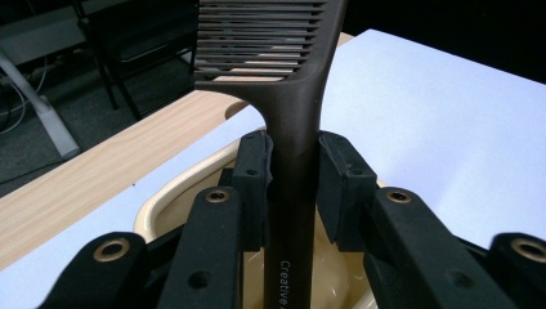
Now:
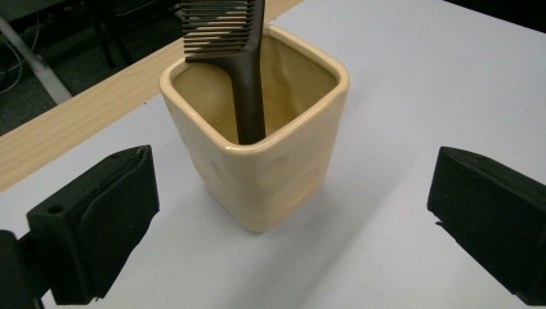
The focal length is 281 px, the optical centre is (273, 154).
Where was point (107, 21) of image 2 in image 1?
[111, 66]
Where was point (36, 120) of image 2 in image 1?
[4, 199]
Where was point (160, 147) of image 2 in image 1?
hidden
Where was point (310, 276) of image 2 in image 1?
out of view
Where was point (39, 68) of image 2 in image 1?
[42, 109]
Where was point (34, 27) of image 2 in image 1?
[42, 69]
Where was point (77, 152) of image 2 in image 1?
[42, 253]
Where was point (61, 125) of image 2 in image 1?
[33, 207]
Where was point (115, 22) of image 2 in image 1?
[119, 68]
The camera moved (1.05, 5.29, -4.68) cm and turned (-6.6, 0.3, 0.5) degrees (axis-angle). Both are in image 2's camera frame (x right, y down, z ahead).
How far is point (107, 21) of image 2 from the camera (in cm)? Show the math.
In image 1: (111, 66)
Lens distortion: small
With the camera's turn undone = (111, 66) rotated by (6.6, -0.3, -0.5) degrees = (101, 30)
Parallax in y = 30 - 21 = 9 px, too small to triangulate
Depth by eye ≈ 88.1 cm
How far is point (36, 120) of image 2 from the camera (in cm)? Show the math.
In image 1: (4, 199)
Lens distortion: small
With the camera's turn undone = (4, 199) rotated by (6.6, -0.3, -0.5) degrees = (5, 169)
Parallax in y = 169 - 120 = 49 px
Pixels from centre = 169 - 154 = 15 px
Depth = (focal length · move down - pixels from centre · move ahead) / parallax = (281 · 5.29 - 15 · (-4.68)) / 49 = (1486.49 - (-70.2)) / 49 = 1556.69 / 49 = 31.8 cm
